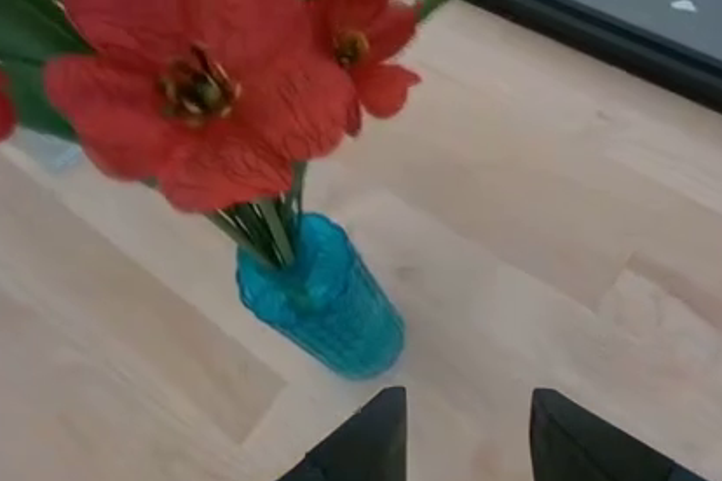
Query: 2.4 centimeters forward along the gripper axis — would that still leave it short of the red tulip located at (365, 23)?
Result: Yes
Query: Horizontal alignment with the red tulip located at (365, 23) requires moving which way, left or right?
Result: From what I can see, left.
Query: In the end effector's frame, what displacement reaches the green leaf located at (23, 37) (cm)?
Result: Travel 7.6 centimeters left, 6.6 centimeters up and 0.6 centimeters forward.
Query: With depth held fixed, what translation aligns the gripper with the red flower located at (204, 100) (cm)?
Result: That's 4.0 centimeters left and 5.6 centimeters up.
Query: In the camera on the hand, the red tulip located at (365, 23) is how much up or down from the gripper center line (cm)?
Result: Offset is 7.2 centimeters up.
